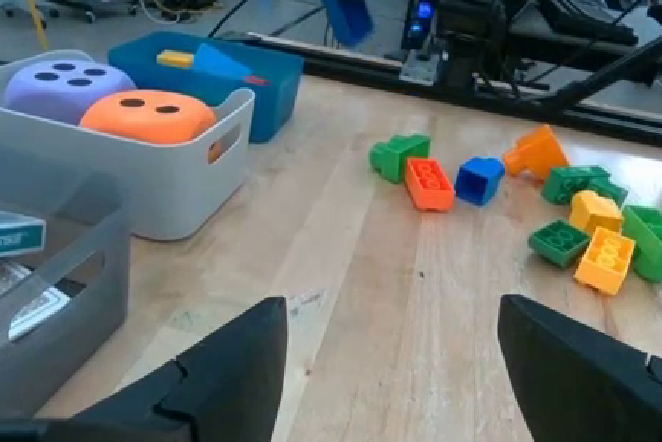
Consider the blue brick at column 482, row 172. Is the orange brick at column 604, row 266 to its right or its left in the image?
Right.
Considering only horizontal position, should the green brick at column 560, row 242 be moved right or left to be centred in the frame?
Left.
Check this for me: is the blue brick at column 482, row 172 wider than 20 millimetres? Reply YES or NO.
YES.
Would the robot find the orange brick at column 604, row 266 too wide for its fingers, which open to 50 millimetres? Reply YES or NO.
NO.
